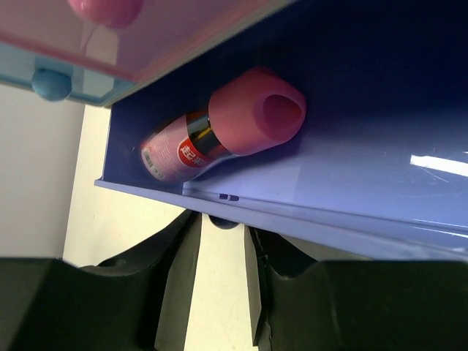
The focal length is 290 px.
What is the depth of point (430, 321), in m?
0.030
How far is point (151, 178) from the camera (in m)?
0.228
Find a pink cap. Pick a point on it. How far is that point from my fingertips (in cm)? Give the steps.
Where the fingertips would meet: pixel (222, 211), depth ≈ 14.9 cm
Pink cap: pixel (257, 111), depth ≈ 13.5 cm
Forward = object depth − fingertip depth = 13.5 − 14.9 = -1.4 cm
Right of the fingertips ≈ 1.7 cm
Down from the fingertips ≈ -4.9 cm
Total distance = √(forward² + right² + down²) = √((-1.4)² + 1.7² + (-4.9)²) = 5.4 cm
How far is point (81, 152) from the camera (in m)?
0.690
